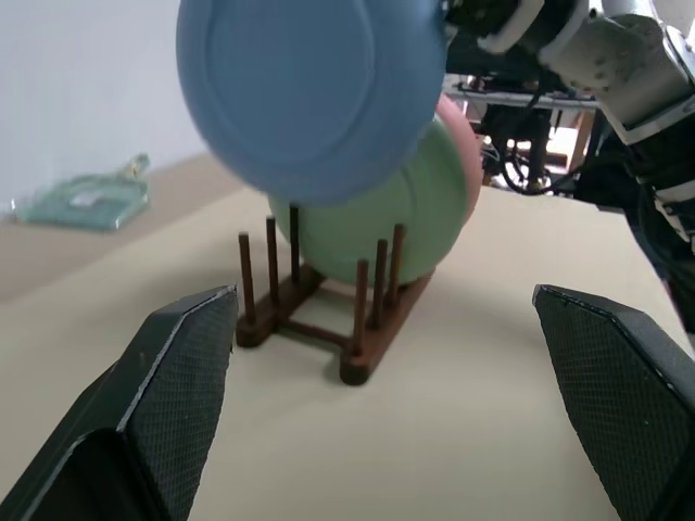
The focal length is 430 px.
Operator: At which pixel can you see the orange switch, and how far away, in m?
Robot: I don't see any orange switch in this image.
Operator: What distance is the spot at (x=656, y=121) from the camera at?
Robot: 0.281 metres
